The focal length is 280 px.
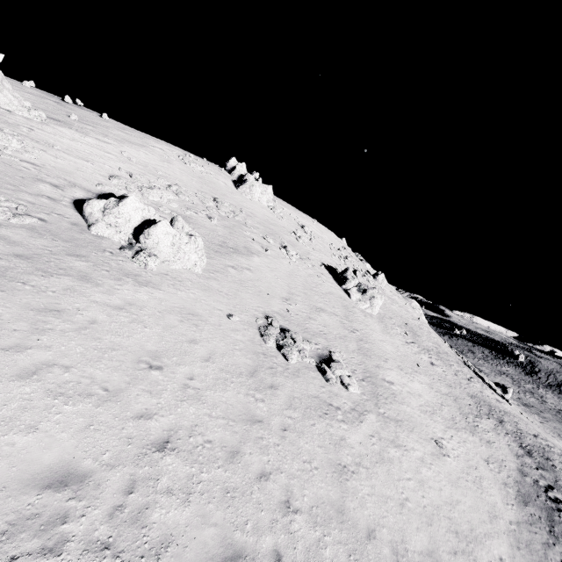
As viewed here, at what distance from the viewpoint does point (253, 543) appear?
23.6ft

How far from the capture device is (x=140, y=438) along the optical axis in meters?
7.90

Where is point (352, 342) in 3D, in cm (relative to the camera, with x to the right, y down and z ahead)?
(582, 496, 2284)

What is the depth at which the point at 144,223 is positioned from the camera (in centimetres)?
1689

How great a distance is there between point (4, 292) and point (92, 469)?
6.93 meters

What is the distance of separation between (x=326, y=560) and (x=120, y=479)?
604 cm

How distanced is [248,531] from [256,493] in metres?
1.01

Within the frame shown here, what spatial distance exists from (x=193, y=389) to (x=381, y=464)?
910 cm

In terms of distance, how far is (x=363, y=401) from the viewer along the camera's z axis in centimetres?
1630

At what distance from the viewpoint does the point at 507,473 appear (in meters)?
18.0

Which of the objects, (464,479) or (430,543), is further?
(464,479)

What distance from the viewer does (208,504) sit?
24.3 feet

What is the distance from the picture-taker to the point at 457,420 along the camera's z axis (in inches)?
843

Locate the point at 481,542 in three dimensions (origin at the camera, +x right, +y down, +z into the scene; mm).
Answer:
(8474, 11033, 11867)

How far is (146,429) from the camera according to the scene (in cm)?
820

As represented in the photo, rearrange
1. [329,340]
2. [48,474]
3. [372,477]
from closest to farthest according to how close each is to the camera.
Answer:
1. [48,474]
2. [372,477]
3. [329,340]

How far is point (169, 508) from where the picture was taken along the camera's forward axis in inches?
270

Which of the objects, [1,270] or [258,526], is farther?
[1,270]

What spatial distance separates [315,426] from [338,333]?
438 inches

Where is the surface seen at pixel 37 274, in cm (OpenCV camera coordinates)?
(-950, -26, 1095)

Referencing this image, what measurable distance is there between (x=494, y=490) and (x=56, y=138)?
129 feet

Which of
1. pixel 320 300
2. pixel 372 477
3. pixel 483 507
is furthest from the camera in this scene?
pixel 320 300
